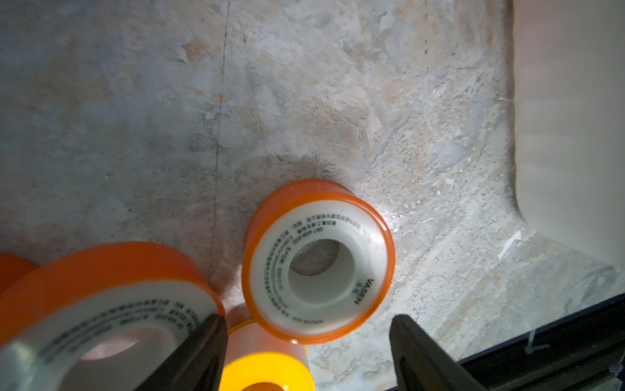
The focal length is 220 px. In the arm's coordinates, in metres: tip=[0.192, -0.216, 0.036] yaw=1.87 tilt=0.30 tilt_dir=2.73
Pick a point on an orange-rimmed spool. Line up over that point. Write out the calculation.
Orange-rimmed spool: at (309, 310)
Spot straight below the gripper: (305, 306)
Gap right in the picture ~ 0.003 m
Gap up in the picture ~ -0.002 m
Picture right, in the arm's axes = (cos(yaw), sin(yaw)) = (cos(1.87), sin(1.87)) = (-0.295, 0.956)
Picture up, in the arm's axes = (-sin(yaw), cos(yaw)) = (-0.956, -0.295)
Move = gap right * picture right + gap up * picture up = 0.003 * (-0.295, 0.956) + (-0.002) * (-0.956, -0.295) = (0.001, 0.003) m
Target = tip + move = (0.192, -0.216) + (0.001, 0.003) = (0.193, -0.213) m
Length of the move = sqrt(0.001**2 + 0.003**2) = 0.003 m
Lined up before moving (within 0.02 m)? 0.003 < 0.02, so yes
